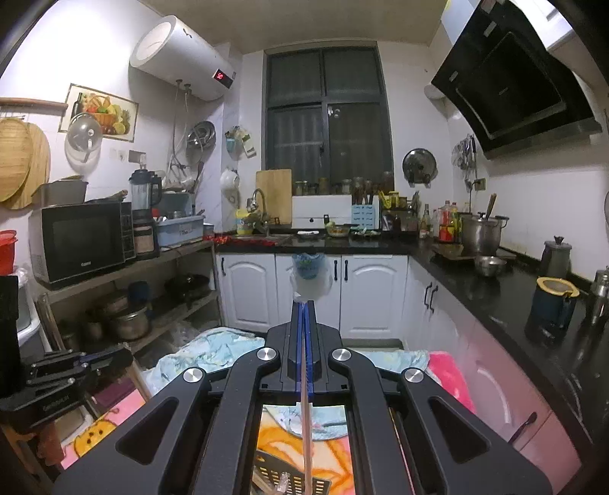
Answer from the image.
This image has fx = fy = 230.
viewer distance to the spot at (324,164):
194 centimetres
measured depth of the spot at (342,363):
7 centimetres
the spot at (316,386) depth (from camera):
7 centimetres
